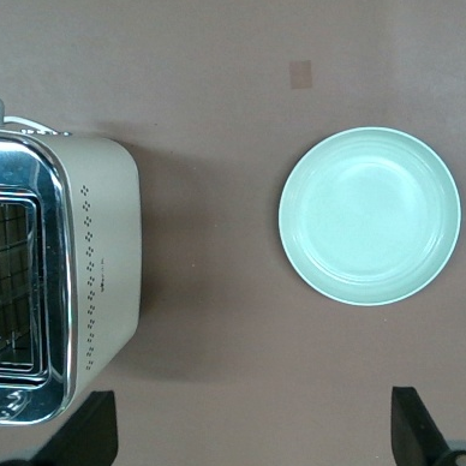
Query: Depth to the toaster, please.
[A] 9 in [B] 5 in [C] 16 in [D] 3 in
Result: C
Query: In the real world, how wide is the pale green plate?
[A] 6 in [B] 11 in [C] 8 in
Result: C
